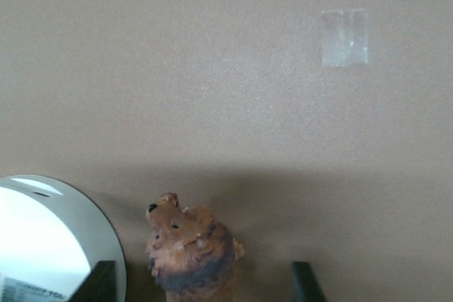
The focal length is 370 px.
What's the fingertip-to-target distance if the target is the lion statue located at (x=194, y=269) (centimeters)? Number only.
3.4
